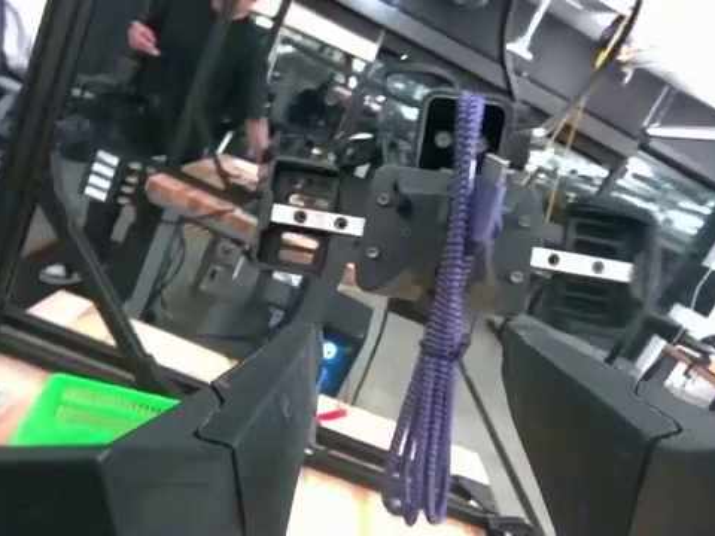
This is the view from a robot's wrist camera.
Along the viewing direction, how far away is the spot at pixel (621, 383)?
2.9 inches from the camera.
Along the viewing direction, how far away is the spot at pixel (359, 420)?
30.7 inches from the camera.
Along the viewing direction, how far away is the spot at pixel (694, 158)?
162.5 inches from the camera.
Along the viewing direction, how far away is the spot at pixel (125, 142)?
68.4 inches from the camera.
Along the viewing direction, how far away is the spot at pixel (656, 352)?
135.6 inches from the camera.
